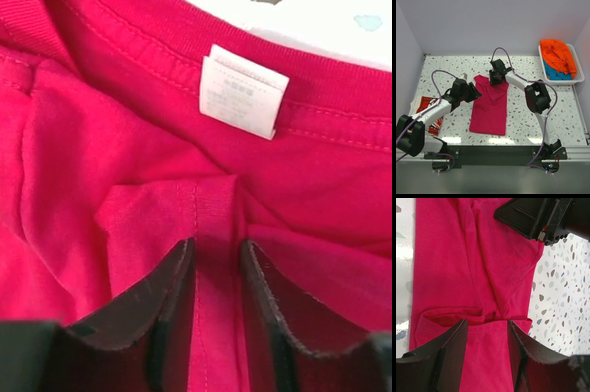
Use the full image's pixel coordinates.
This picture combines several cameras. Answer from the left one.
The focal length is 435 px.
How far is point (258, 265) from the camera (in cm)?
11.2
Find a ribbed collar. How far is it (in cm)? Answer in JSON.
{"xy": [388, 117], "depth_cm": 13.5}
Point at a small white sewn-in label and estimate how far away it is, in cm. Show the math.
Location: (241, 89)
Edges: (202, 76), (279, 108)
Span in the image = √((279 - 202)² + (108 - 76)²) = 83 px
Physical span ≈ 2.6 cm
Distance = focal length · physical span / span in the image = 435 · 2.6 / 83 = 13.6 cm
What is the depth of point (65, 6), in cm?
15.2
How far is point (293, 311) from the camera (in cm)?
8.4
